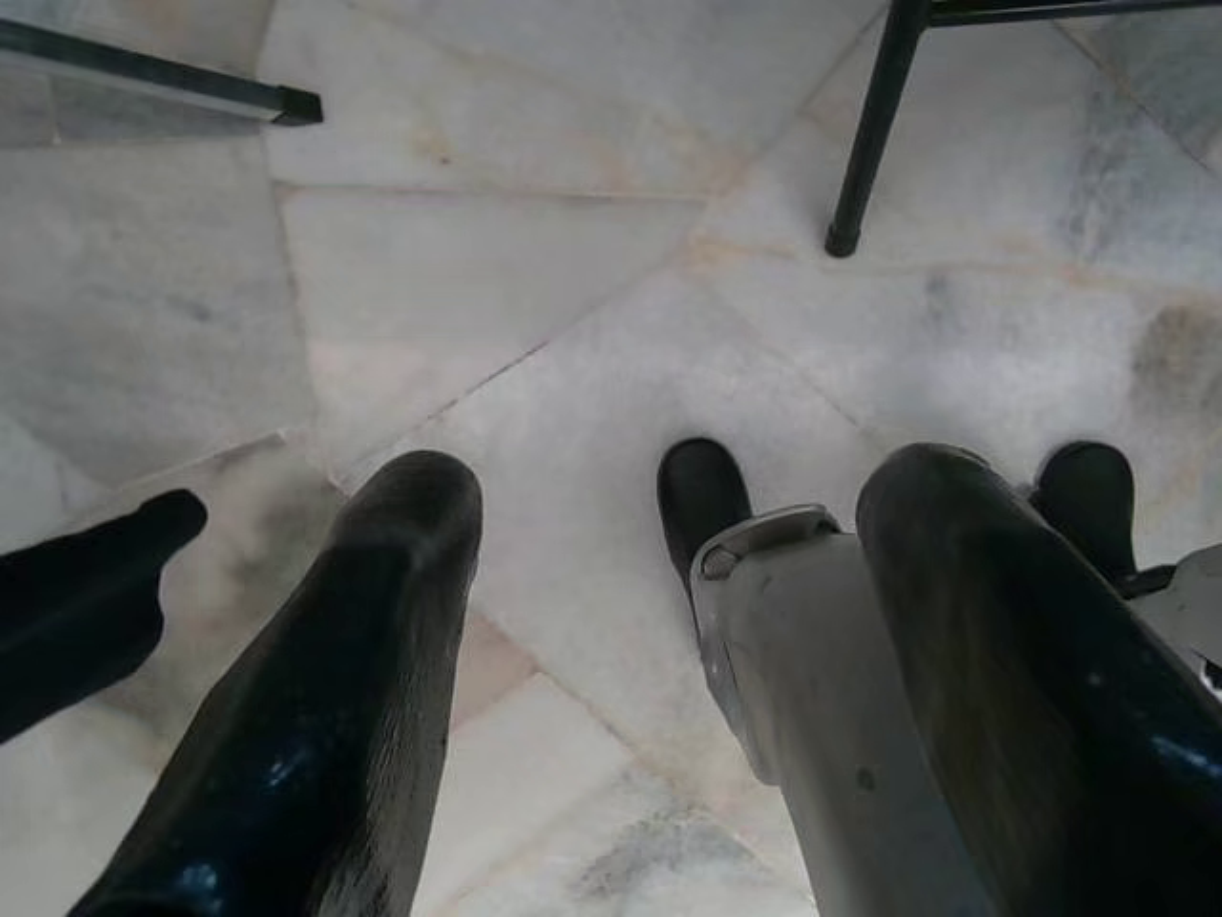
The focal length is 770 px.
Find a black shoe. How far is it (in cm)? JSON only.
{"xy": [701, 491], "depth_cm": 57.1}
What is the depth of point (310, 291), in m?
0.59
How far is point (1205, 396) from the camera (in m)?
0.58
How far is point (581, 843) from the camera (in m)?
0.63
